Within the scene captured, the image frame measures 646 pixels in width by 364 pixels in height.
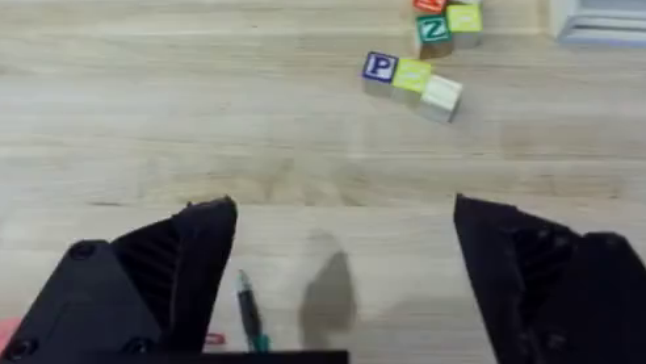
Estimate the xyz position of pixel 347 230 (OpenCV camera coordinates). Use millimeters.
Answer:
(22, 43, 425)

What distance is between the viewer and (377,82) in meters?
0.438

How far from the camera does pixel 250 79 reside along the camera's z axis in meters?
0.480

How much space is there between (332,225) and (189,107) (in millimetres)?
185

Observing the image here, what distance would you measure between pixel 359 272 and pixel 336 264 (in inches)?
0.80

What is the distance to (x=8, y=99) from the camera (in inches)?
19.37

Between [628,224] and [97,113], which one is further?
[97,113]

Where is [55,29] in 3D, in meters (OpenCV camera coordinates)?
(-0.282, -0.161, 0.516)

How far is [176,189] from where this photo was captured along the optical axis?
44.9 centimetres

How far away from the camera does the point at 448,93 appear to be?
0.426m

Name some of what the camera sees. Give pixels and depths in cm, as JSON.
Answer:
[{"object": "white tray", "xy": [645, 16], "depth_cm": 45.6}]

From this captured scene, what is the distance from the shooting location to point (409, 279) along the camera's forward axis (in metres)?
0.407

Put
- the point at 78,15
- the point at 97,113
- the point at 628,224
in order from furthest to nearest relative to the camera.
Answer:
the point at 78,15 → the point at 97,113 → the point at 628,224

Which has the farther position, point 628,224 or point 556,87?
point 556,87

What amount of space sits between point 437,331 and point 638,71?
1.048 feet

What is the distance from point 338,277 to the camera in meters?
0.412

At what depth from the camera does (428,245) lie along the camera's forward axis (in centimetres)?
41.5

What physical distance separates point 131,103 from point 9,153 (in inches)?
4.85
